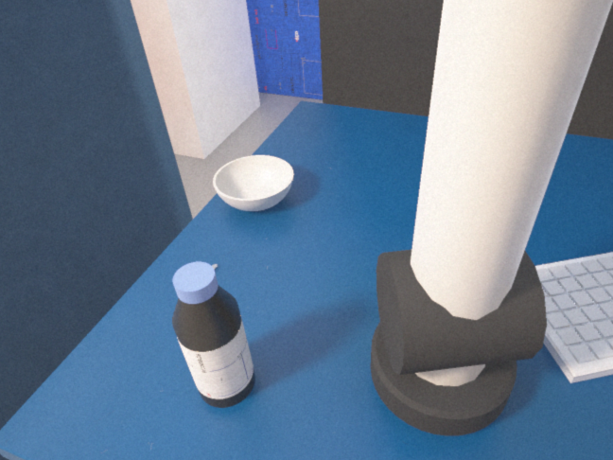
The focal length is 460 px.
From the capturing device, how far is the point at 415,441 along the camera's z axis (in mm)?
374

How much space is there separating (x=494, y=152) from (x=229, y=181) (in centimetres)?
46.6

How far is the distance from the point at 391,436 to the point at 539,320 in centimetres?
15.4

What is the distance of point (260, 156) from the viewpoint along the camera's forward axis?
655 millimetres

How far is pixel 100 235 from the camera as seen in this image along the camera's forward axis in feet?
3.104

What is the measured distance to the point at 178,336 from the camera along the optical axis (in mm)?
356

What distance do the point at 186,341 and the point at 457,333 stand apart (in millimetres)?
197

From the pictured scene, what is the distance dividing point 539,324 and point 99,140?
835mm

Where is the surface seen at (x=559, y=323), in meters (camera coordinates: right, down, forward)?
(0.239, 0.088, 0.431)

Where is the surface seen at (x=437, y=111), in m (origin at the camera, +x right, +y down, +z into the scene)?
(0.069, -0.062, 0.242)

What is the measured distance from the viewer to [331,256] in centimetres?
54.7

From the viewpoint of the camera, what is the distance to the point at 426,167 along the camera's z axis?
0.272m

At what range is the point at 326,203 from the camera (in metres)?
0.625

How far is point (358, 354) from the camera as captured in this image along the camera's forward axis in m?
0.441

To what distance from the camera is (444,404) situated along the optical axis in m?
0.359

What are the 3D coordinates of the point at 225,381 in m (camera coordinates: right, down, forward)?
(-0.067, 0.125, 0.385)
